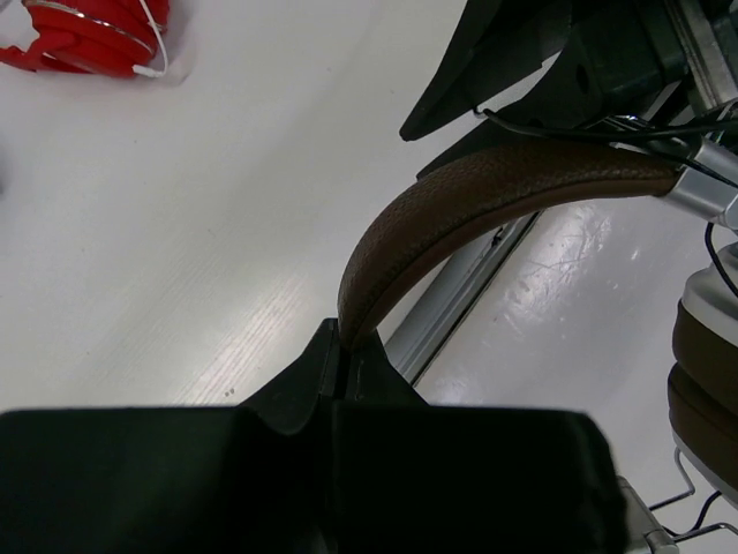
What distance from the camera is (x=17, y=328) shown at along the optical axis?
38.4cm

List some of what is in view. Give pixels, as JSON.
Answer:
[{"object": "band", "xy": [496, 191]}, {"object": "cup", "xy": [706, 347]}]

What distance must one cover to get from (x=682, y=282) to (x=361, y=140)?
1.092ft

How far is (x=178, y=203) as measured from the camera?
0.401 m

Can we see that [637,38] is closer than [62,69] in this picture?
Yes

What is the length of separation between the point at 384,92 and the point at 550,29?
0.910 ft

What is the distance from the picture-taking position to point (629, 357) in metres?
0.418

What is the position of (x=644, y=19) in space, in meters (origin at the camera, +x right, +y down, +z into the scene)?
(0.062, -0.059, 0.101)

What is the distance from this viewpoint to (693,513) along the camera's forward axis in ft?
1.373

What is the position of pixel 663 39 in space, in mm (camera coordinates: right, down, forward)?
(66, -54, 100)

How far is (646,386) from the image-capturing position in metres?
0.418

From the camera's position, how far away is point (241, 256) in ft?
1.322

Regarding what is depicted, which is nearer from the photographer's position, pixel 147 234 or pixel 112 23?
pixel 112 23

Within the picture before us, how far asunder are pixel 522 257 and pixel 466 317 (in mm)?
77

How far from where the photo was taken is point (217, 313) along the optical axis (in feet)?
1.307

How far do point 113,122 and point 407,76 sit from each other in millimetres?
271

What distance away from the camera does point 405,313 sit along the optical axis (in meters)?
0.412

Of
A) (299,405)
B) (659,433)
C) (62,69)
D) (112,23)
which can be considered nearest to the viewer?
(299,405)
